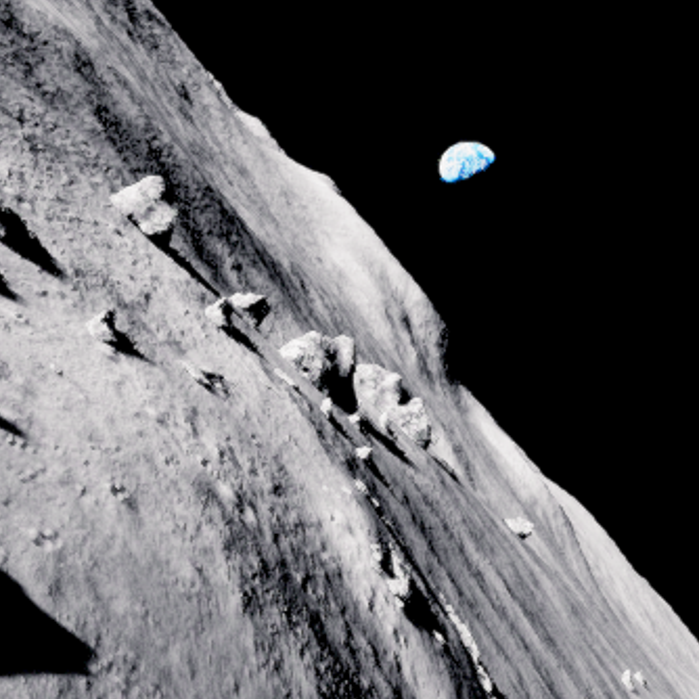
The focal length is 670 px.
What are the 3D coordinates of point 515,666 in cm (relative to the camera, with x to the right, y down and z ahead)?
(1474, 2752, 6279)

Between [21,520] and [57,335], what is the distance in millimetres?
14499

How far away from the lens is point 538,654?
7870 centimetres

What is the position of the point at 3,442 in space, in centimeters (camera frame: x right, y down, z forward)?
(-798, 204, 1600)

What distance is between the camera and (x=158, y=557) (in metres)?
17.5

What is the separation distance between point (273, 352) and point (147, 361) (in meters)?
33.6

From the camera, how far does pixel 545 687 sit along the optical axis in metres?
68.2

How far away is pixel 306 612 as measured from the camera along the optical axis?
24.1 metres

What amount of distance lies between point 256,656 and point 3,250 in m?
22.7

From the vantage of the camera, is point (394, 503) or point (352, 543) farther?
point (394, 503)

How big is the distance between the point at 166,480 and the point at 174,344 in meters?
19.7

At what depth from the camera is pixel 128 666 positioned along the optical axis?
1344 centimetres

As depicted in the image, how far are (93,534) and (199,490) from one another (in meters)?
8.16

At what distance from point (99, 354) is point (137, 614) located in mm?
16461

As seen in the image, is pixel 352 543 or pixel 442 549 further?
pixel 442 549

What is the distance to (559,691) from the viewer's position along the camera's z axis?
73.8m

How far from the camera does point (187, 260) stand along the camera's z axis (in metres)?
70.1

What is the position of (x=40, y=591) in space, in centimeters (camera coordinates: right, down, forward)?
(-562, 430, 1296)

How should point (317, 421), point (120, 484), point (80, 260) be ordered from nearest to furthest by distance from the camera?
point (120, 484)
point (80, 260)
point (317, 421)

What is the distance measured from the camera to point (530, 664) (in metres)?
69.8

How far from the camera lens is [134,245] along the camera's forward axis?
5423 cm

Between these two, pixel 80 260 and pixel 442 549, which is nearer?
pixel 80 260

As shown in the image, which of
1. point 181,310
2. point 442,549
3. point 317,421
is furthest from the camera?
point 442,549
